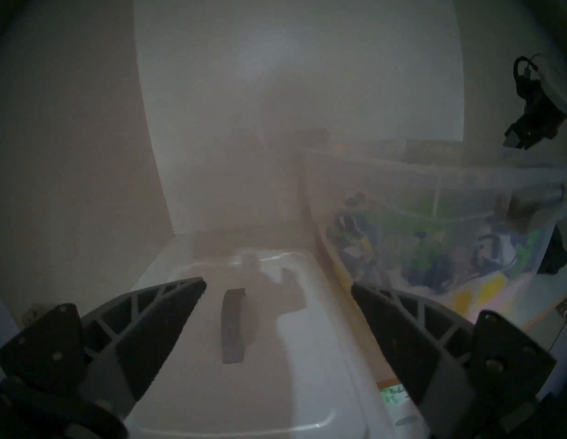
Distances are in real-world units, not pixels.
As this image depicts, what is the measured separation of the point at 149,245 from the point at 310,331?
437mm

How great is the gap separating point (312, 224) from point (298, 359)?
427 mm

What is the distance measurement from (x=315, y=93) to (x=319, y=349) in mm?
592

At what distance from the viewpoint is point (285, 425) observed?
0.180 metres

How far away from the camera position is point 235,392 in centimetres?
21.6

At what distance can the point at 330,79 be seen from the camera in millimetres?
571

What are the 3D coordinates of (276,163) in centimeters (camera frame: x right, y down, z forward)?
(-1.9, -16.0, 63.4)

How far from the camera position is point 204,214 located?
66.3 centimetres

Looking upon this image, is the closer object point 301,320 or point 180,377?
point 180,377

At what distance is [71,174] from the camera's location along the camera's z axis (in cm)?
28.8

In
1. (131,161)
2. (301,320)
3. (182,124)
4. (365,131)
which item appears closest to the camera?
(301,320)

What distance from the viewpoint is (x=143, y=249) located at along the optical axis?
1.598 ft

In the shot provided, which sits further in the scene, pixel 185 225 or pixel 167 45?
pixel 185 225

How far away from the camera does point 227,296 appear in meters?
0.305

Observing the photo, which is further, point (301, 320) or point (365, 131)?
point (365, 131)

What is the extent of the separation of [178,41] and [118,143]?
31.5 cm

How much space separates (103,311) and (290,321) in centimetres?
27.8

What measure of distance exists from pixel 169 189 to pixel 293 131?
0.391 metres

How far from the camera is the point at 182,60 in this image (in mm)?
512

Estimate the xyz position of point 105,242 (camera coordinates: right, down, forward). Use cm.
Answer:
(-31.8, 4.1, 36.0)

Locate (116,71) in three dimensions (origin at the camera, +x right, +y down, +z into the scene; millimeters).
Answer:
(-363, -323, 403)

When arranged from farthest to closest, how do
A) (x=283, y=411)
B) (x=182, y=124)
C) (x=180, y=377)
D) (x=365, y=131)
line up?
(x=365, y=131), (x=182, y=124), (x=180, y=377), (x=283, y=411)

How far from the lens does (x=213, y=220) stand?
0.672 m
